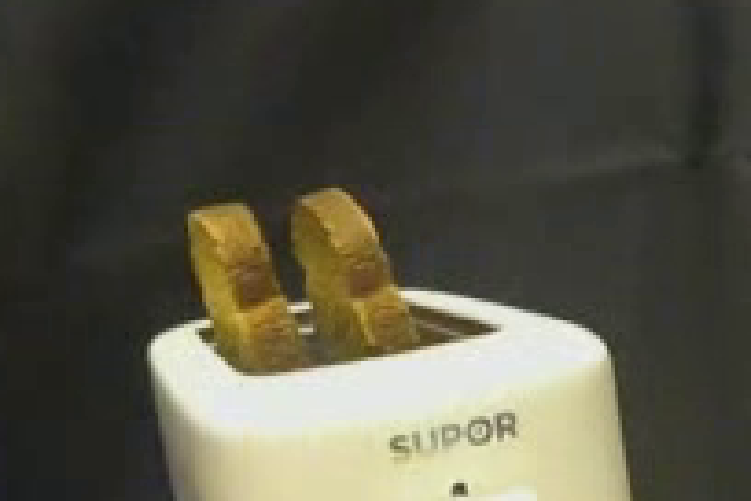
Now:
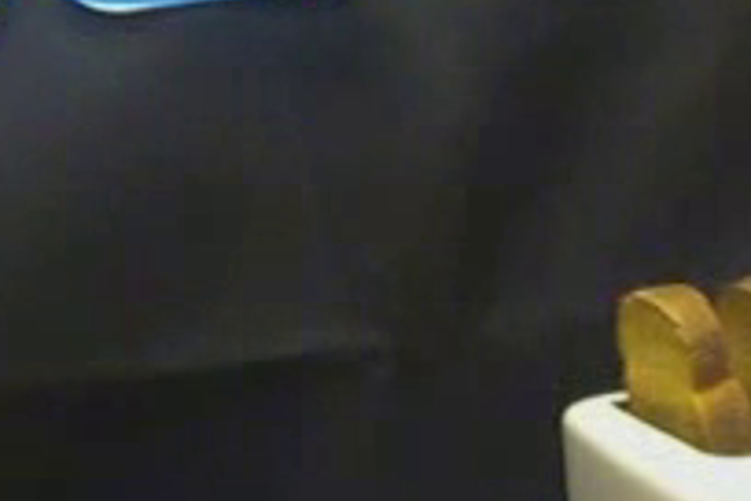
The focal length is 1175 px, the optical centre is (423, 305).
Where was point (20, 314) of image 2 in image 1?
out of view
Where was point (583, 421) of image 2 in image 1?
[162, 351]
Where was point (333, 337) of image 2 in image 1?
out of view
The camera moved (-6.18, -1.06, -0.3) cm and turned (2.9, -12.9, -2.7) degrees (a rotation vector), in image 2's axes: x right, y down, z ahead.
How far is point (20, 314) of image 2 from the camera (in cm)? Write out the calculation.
Match in image 1: out of view, so can't triangulate
Depth ≈ 48.9 cm
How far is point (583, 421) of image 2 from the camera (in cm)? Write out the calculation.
Match in image 1: (162, 351)
Lens distortion: too large to triangulate
Depth ≈ 43.5 cm
